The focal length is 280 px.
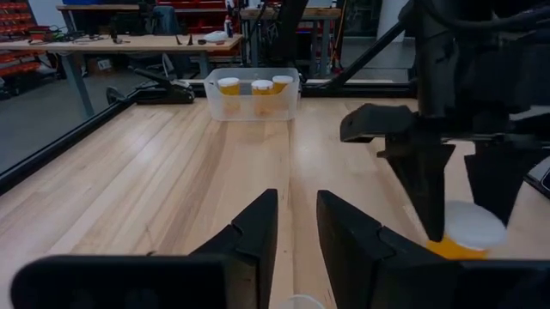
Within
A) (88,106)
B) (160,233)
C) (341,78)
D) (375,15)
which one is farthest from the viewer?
(375,15)

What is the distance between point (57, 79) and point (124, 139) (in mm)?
4273

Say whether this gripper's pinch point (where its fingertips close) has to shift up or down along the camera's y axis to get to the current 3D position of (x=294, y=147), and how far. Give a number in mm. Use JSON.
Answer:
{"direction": "up", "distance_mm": 37}

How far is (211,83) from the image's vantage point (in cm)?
57.2

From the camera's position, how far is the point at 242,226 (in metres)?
0.074

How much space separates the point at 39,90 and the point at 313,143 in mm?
4551

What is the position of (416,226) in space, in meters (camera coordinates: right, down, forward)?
(0.161, 0.079, 0.319)

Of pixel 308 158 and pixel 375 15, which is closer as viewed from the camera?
pixel 308 158

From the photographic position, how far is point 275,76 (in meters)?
0.607

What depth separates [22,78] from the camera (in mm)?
3436

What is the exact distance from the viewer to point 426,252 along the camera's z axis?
0.062 m

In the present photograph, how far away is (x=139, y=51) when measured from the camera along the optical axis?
198.4cm

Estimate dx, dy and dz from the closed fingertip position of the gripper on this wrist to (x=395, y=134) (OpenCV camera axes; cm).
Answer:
(7.7, -3.6, 9.4)

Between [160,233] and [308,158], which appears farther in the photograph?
[308,158]

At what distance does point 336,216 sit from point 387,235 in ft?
0.053

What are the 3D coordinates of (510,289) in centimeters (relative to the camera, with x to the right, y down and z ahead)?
(3.1, 1.7, 3.6)

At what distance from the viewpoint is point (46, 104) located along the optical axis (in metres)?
3.174

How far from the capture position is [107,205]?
352mm

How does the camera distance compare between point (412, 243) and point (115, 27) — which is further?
point (115, 27)

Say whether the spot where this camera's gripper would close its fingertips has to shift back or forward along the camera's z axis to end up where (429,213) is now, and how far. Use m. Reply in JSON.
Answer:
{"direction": "forward", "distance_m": 0.097}

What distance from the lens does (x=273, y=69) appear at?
65.2cm

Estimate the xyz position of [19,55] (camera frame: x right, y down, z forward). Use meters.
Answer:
(-3.162, -1.255, 3.387)

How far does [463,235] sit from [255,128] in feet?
1.369

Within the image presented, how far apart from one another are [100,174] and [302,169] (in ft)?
0.997

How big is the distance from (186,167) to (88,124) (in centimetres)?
27.4

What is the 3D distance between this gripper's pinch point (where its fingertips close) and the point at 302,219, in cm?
22.9

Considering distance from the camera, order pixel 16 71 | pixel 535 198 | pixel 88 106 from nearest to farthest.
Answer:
pixel 535 198
pixel 88 106
pixel 16 71
